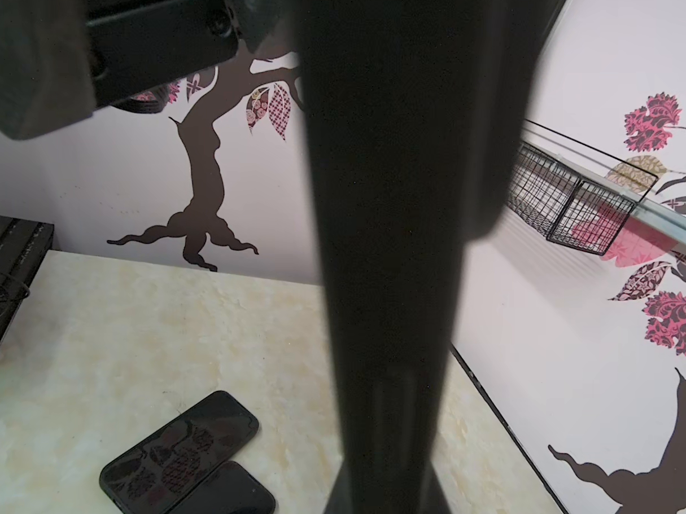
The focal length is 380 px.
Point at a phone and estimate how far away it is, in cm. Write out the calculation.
Location: (151, 477)
Edge pixels: (158, 430), (202, 479)
Apparent size = sqrt((202 - 158)**2 + (479 - 430)**2) = 66 px
Physical size ~ 7.0 cm
Depth = focal length * physical size / apparent size = 380 * 7.0 / 66 = 40.3 cm
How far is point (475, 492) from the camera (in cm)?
53.1
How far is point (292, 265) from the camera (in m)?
0.84
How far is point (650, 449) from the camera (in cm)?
54.4
